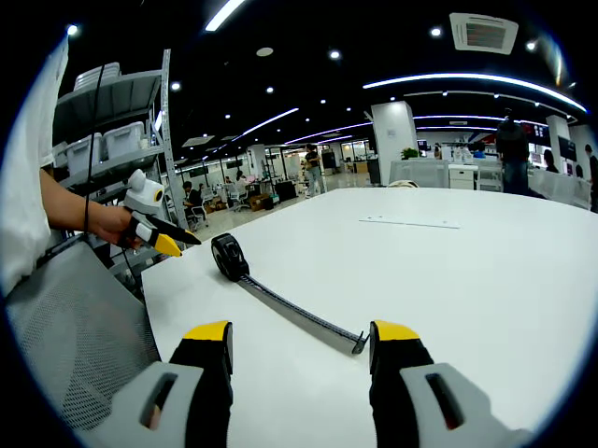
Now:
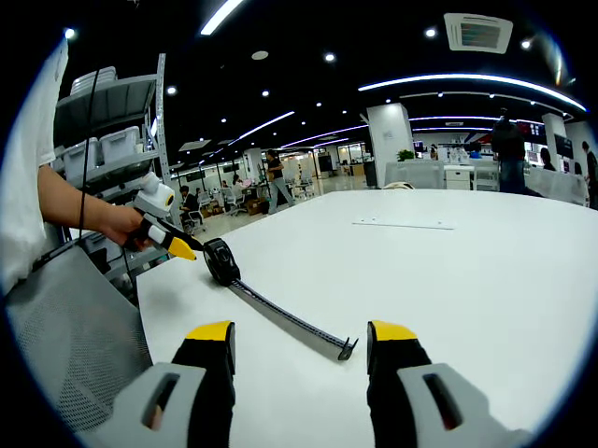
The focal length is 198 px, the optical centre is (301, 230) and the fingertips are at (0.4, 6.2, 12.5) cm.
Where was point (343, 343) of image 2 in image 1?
[356, 337]
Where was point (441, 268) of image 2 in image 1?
[446, 266]
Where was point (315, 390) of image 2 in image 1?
[316, 389]
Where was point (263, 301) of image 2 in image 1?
[273, 297]
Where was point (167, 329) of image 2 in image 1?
[174, 325]
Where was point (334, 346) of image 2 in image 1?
[348, 340]
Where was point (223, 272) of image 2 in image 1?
[232, 267]
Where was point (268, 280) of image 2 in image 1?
[275, 276]
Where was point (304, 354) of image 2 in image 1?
[315, 349]
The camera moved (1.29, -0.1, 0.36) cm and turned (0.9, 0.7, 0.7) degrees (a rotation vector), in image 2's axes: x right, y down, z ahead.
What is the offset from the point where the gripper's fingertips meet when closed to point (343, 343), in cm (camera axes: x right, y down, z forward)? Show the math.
Same point in image 1: (356, 337)
Lens distortion: too large to triangulate
Depth ≈ 17.8 cm
Right of the camera ≈ 4.3 cm
Down from the camera ≈ 11.7 cm
From the fingertips = (right, down, depth) - fingertips = (4.3, 11.7, 17.8) - (0.4, 6.2, 12.5) = (3.9, 5.5, 5.3) cm
Between the fingers? no
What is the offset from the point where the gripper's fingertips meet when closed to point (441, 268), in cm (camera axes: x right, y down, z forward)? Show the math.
Same point in image 1: (446, 266)
Lens distortion: too large to triangulate
Depth ≈ 26.6 cm
Right of the camera ≈ 23.4 cm
Down from the camera ≈ 6.3 cm
From the fingertips = (right, down, depth) - fingertips = (23.4, 6.3, 26.6) - (0.4, 6.2, 12.5) = (23.0, 0.1, 14.1) cm
Between the fingers? no
